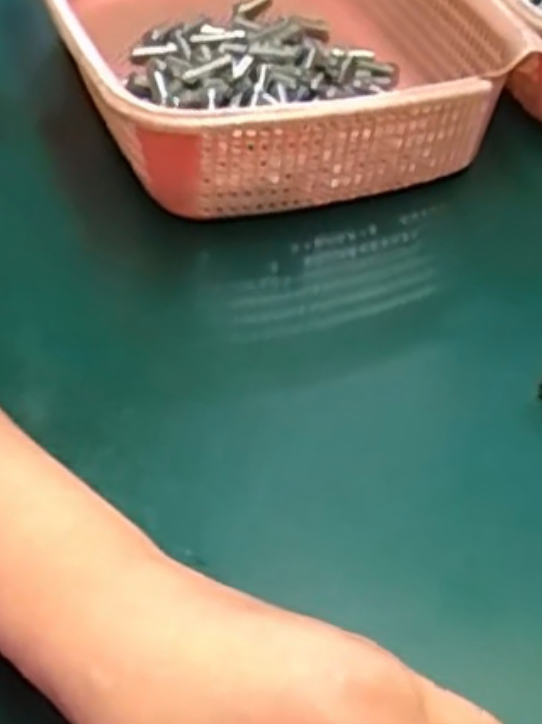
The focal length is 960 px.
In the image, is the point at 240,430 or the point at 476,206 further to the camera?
the point at 476,206

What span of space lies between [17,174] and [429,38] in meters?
0.240

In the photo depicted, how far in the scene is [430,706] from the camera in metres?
0.232

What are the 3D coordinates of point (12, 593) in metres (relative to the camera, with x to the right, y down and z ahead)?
(-0.064, 0.058, 0.249)

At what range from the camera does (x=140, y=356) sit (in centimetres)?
39.8

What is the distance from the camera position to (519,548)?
34.0 centimetres

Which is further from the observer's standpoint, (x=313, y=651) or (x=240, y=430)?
(x=240, y=430)

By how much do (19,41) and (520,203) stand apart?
31.4cm

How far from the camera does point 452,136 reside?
468mm

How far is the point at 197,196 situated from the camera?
446 millimetres

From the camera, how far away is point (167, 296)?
434 mm

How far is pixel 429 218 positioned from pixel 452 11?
0.127 meters

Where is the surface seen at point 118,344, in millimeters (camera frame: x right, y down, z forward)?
(-61, -7, 401)

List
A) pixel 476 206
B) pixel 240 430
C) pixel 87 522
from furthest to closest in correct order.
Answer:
pixel 476 206, pixel 240 430, pixel 87 522

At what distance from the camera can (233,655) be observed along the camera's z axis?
0.228 metres

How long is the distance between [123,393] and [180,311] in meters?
0.052

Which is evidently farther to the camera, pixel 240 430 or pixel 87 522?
pixel 240 430

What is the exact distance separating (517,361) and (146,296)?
0.536ft

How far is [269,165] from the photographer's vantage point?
1.439 feet

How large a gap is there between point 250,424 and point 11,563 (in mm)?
149

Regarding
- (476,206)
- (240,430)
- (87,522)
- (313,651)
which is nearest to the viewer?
(313,651)

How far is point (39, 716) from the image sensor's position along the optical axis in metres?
0.277

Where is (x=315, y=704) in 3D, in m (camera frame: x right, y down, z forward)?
(0.010, 0.079, 0.220)
